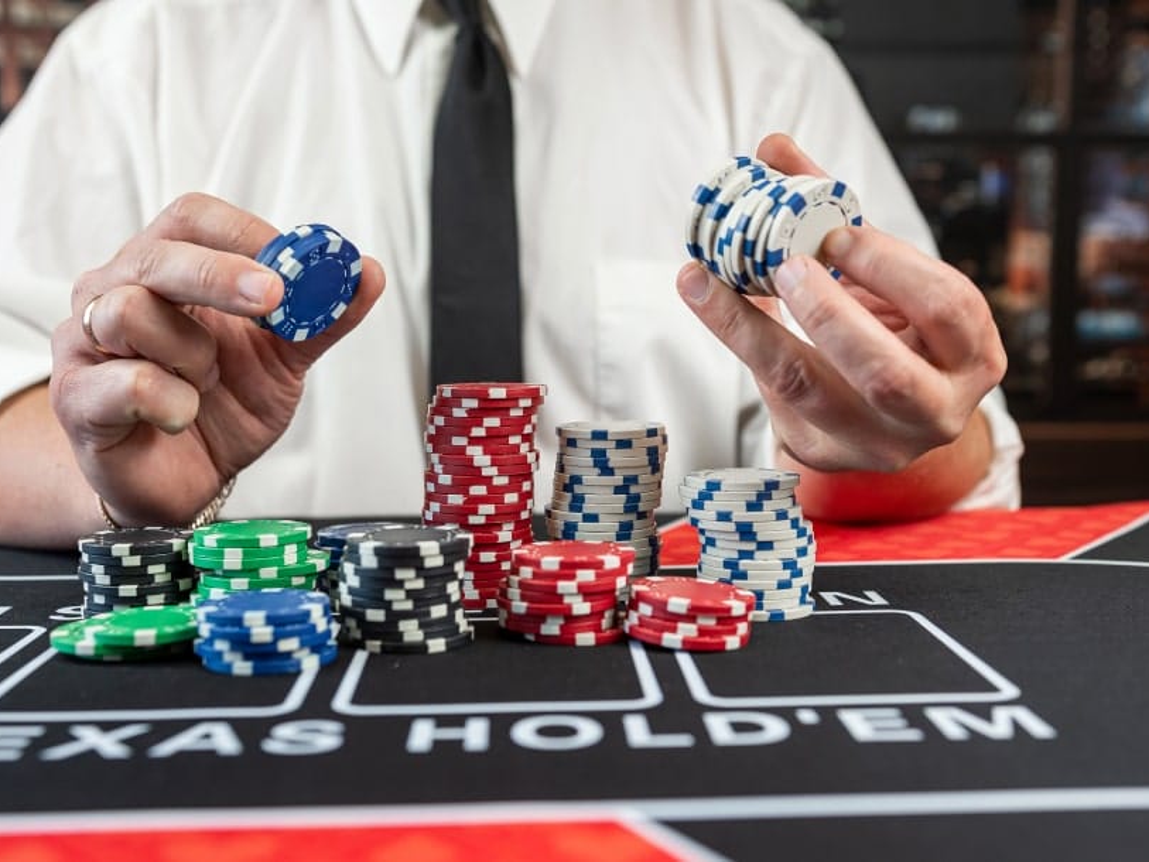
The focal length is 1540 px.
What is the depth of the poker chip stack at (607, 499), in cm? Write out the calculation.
Edges: (634, 421), (635, 576)
Physical size ~ 5.4 cm
Size in pixels = sqrt((635 - 634)**2 + (576 - 421)**2) = 155 px
Depth = focal length * physical size / size in pixels = 1540 * 5.4 / 155 = 53.7 cm
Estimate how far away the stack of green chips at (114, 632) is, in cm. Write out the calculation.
Edges: (49, 644), (197, 628)
Physical size ~ 4.1 cm
Size in pixels = sqrt((197 - 49)**2 + (644 - 628)**2) = 149 px
Depth = focal length * physical size / size in pixels = 1540 * 4.1 / 149 = 42.4 cm
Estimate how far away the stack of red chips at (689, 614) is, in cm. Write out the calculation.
Edges: (627, 605), (750, 624)
Physical size ~ 3.5 cm
Size in pixels = sqrt((750 - 627)**2 + (624 - 605)**2) = 124 px
Depth = focal length * physical size / size in pixels = 1540 * 3.5 / 124 = 43.5 cm
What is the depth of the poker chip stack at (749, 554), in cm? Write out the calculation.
Edges: (754, 468), (754, 621)
Physical size ~ 4.9 cm
Size in pixels = 621 - 468 = 153 px
Depth = focal length * physical size / size in pixels = 1540 * 4.9 / 153 = 49.3 cm
